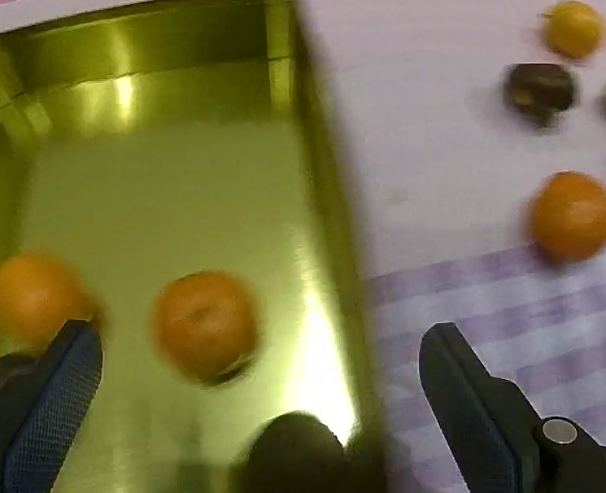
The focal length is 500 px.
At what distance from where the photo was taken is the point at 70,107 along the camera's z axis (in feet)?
0.791

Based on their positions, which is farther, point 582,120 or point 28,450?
point 582,120

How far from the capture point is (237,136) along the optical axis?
0.772 ft

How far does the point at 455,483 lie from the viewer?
0.171 meters

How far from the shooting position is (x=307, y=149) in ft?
0.764

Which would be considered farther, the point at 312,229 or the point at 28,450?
the point at 312,229

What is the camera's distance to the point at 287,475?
0.172 metres

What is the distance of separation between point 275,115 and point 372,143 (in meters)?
0.050

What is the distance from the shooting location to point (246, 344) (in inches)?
6.82

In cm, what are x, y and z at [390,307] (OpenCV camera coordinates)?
(3.6, 2.5, 20.2)

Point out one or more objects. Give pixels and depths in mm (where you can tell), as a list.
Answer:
- gold tin tray (322,147)
- dark round fruit (295,470): 173 mm

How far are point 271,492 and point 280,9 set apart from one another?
0.211m

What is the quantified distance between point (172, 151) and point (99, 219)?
4.8 cm

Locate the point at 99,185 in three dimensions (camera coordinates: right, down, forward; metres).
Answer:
(-0.096, -0.028, 0.221)

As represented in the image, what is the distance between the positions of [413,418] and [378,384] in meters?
0.053

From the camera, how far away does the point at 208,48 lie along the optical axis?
0.243 m

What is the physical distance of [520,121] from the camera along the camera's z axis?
0.247 metres

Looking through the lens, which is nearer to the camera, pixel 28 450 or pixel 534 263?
pixel 28 450
